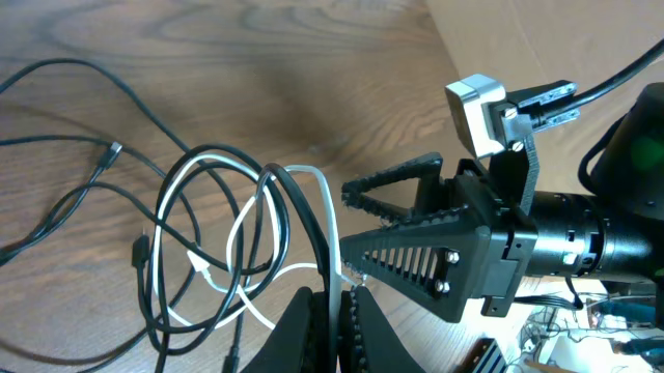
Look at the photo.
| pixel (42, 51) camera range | 33.7 cm |
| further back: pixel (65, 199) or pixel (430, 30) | pixel (430, 30) |
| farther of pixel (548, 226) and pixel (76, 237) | pixel (76, 237) |
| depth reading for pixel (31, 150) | 31.0 cm |
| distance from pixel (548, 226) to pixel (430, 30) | 75.3 cm |
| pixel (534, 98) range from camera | 17.5 cm |
